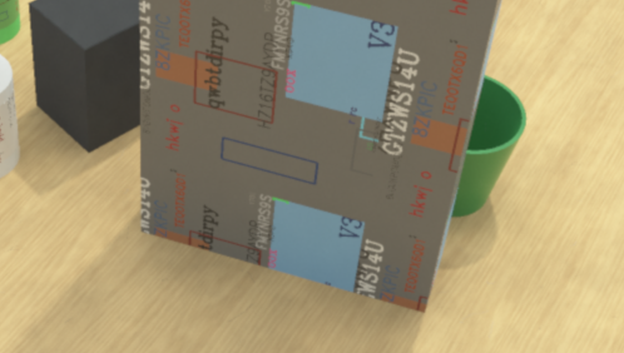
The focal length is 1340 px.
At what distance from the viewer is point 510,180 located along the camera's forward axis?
976 millimetres

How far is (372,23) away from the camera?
0.73 metres

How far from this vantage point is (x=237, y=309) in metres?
0.87

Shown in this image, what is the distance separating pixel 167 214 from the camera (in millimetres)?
889

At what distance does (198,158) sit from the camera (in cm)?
84.3

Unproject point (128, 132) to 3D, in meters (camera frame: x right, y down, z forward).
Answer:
(-0.135, -0.033, 0.977)

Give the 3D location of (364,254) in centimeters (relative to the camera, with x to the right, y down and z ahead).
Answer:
(3.3, 5.0, 86.1)

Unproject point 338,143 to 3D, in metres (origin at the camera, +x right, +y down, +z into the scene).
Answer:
(0.016, -0.020, 0.799)

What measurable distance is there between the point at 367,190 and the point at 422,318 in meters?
0.11

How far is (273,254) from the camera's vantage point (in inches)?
34.88

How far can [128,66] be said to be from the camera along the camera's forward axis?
93.1cm

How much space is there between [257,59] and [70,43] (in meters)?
0.18

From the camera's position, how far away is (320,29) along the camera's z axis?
2.439 ft

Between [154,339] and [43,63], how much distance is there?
227 mm

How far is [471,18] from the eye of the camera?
709 millimetres
